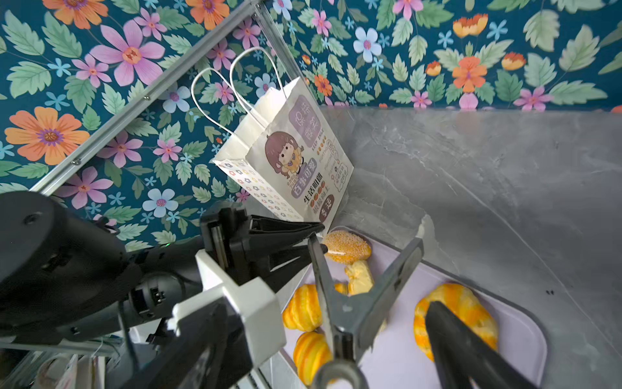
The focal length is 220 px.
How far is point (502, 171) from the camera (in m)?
0.426
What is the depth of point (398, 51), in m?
0.566
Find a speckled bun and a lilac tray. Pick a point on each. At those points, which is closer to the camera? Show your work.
Speckled bun: pixel (344, 242), depth ~ 44.1 cm
Lilac tray: pixel (396, 365), depth ~ 33.9 cm
Depths: 33.9 < 44.1
Closer: lilac tray
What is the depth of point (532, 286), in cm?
31.7
